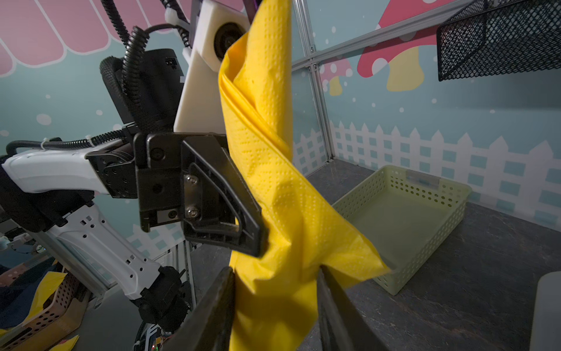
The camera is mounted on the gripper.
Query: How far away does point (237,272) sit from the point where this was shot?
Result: Around 3.6 inches
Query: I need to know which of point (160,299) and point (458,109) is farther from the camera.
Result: Point (458,109)
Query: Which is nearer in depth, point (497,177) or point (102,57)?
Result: Point (497,177)
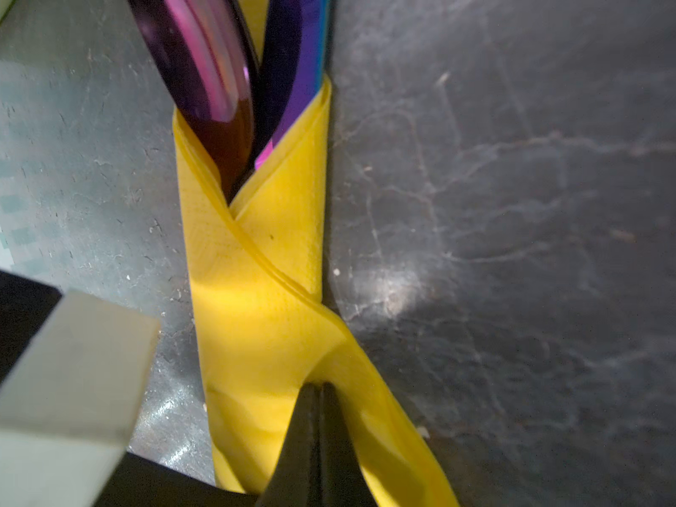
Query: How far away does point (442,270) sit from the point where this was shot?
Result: Around 2.6 inches
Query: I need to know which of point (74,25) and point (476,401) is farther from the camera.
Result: Point (74,25)
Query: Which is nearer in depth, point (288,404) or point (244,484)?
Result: Point (288,404)
